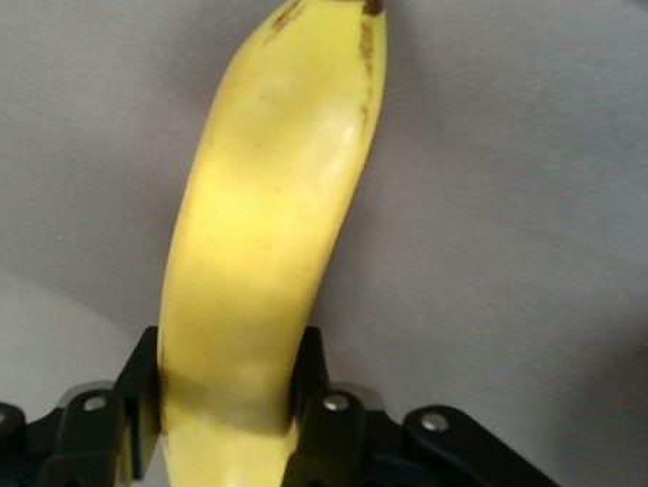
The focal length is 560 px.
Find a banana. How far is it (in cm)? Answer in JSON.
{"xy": [291, 124], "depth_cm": 11.4}
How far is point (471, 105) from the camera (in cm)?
13.8
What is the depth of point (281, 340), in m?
0.128
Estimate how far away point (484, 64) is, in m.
0.135
